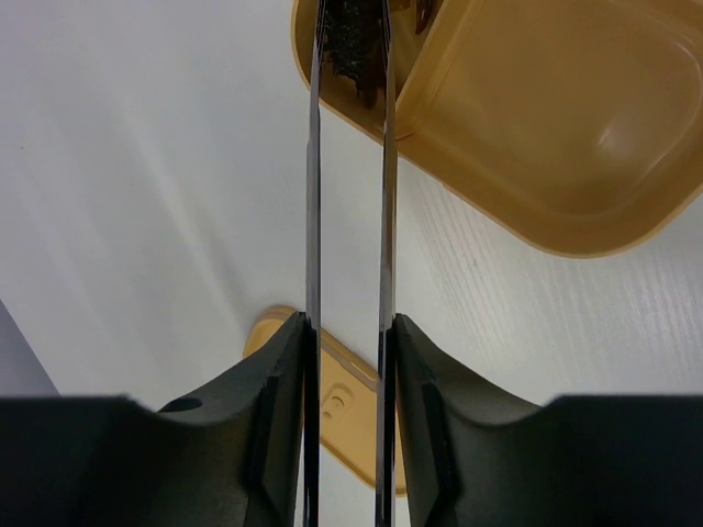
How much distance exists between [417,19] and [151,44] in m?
0.205

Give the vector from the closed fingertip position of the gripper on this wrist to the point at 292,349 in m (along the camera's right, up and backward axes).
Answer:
(-0.014, -0.002, 0.039)

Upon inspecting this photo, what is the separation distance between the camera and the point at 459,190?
20.5 centimetres

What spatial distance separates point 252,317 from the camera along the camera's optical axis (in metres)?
0.364

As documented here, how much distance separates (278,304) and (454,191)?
0.189 m

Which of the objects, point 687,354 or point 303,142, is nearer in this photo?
point 687,354

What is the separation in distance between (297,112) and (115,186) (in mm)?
214

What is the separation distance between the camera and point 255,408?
73 millimetres

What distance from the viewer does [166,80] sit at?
0.311m

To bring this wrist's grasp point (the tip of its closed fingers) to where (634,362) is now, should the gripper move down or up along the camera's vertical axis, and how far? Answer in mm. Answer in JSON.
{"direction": "down", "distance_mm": 32}

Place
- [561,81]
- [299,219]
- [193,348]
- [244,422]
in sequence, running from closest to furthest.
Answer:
[244,422] → [561,81] → [299,219] → [193,348]

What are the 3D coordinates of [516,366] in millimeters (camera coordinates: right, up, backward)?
(100, -61, -267)

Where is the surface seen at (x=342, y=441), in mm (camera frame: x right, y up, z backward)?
(-12, -146, -360)

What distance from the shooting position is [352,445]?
356 mm

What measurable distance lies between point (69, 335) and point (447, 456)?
0.613 meters

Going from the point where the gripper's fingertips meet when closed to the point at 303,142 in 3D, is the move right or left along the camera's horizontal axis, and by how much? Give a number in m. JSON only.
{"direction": "left", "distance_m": 0.032}

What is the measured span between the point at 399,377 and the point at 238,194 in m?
0.231

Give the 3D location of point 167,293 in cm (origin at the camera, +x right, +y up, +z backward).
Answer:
(-18.0, -2.4, -40.9)

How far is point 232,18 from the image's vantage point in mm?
268

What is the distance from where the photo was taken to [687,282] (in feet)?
0.680

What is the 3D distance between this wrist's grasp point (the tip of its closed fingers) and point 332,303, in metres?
0.169

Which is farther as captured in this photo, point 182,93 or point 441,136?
point 182,93

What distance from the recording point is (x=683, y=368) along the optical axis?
0.729 ft

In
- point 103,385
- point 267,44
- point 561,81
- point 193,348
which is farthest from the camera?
point 103,385

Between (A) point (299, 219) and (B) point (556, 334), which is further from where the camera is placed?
(A) point (299, 219)

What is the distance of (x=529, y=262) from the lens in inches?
9.42

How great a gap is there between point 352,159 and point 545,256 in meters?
0.126
